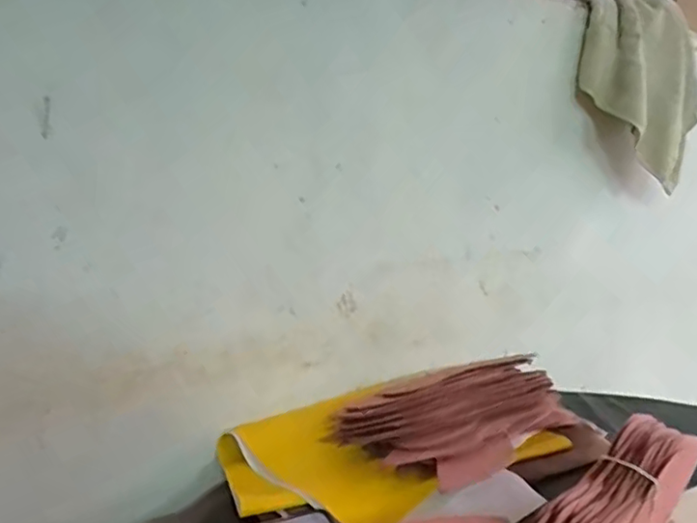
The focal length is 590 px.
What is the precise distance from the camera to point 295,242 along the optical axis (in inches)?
24.19

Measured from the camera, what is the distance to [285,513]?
0.52 meters

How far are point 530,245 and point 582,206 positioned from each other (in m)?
0.16

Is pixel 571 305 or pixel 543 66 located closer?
pixel 543 66

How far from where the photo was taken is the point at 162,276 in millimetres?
552

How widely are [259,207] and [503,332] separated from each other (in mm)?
425

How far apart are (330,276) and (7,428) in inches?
13.19

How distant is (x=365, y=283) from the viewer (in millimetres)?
681

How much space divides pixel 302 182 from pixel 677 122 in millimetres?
586

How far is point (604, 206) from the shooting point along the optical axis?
3.080 feet

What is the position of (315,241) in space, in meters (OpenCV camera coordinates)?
(-0.036, -0.021, 0.629)

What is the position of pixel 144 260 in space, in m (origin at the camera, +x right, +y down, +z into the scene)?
(-0.186, -0.001, 0.535)

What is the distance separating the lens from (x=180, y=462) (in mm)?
606

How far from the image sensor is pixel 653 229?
101.3 cm

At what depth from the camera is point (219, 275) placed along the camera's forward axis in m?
0.58

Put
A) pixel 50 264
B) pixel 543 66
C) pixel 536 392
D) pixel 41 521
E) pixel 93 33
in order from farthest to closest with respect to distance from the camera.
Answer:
pixel 543 66 → pixel 536 392 → pixel 41 521 → pixel 50 264 → pixel 93 33

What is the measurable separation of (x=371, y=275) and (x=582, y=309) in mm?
438

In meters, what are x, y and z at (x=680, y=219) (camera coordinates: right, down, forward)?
(0.612, -0.077, 1.089)

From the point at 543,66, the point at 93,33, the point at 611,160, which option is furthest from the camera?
the point at 611,160

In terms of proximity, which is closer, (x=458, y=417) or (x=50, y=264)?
(x=50, y=264)

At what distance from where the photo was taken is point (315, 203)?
632 millimetres

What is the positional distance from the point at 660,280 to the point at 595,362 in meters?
0.22

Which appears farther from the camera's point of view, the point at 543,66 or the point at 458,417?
the point at 543,66
